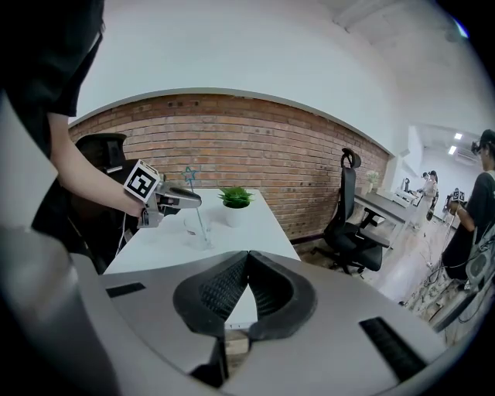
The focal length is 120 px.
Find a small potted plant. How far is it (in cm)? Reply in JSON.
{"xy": [236, 198], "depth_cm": 44.0}
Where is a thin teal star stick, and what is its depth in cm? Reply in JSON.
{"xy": [189, 175], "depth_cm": 84.0}
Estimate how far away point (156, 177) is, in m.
0.216
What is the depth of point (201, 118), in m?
0.713
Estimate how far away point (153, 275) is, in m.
0.047
